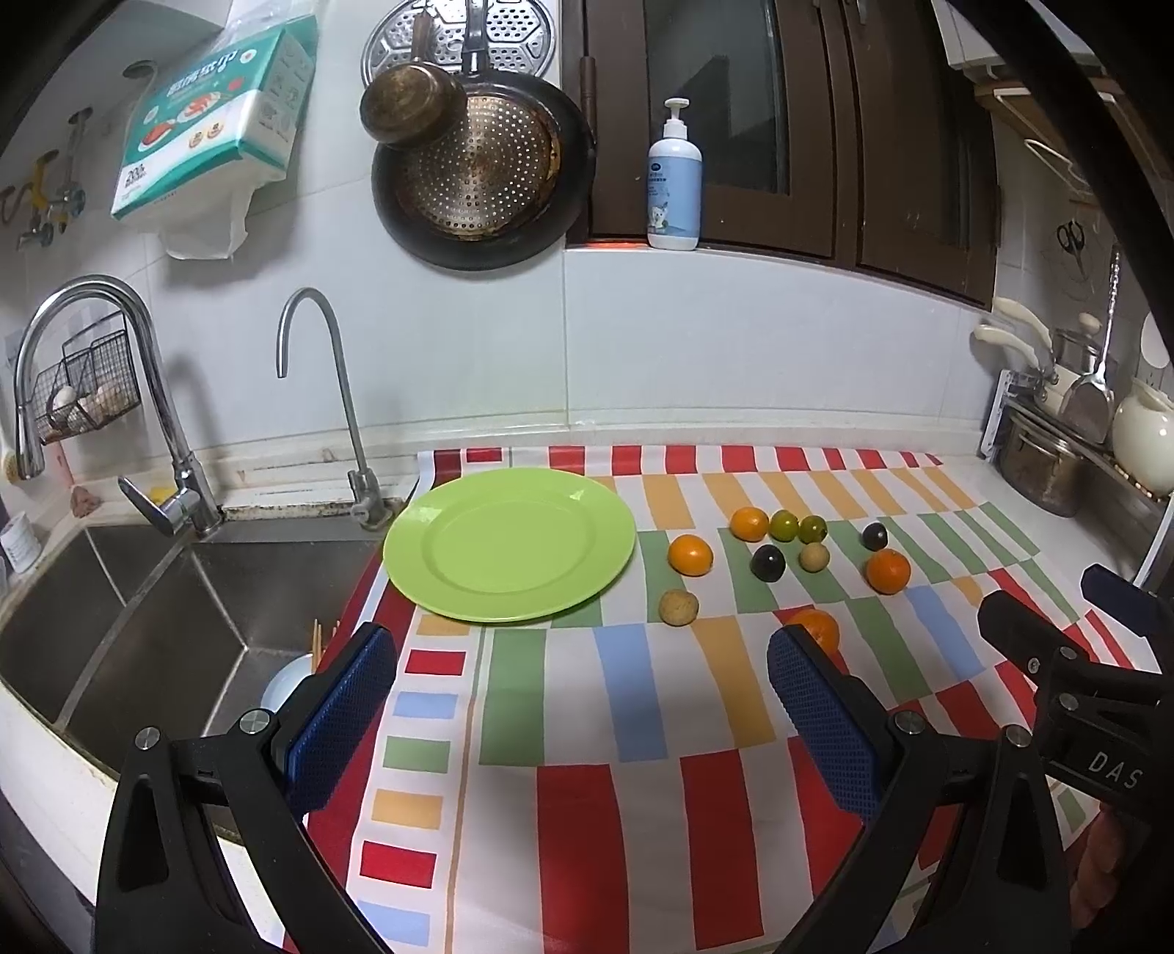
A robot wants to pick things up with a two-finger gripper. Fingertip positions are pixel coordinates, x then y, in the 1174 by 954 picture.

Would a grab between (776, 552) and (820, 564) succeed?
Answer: No

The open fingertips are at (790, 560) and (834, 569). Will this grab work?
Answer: Yes

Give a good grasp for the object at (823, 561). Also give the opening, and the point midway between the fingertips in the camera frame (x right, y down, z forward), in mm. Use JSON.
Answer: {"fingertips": [[798, 544], [826, 584]], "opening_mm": 58, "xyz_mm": [203, 58, 359]}

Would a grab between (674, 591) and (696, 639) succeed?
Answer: Yes

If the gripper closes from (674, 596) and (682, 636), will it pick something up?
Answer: Yes

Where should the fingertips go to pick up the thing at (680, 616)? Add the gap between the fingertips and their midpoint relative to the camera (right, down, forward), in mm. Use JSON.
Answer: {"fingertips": [[641, 605], [715, 619]], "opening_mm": 56, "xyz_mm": [71, 84, 320]}

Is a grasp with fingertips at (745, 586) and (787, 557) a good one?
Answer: Yes

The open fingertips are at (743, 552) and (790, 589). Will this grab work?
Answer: Yes

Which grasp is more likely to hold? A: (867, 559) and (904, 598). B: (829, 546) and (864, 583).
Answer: A

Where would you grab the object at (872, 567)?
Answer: [[850, 585], [922, 582]]

